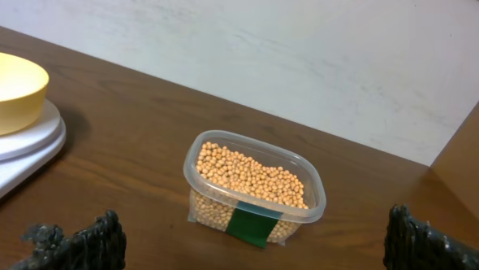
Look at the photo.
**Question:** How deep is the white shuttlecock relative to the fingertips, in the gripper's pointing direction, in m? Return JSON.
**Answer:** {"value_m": null}

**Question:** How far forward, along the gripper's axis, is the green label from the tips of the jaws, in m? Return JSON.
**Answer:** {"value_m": 0.145}

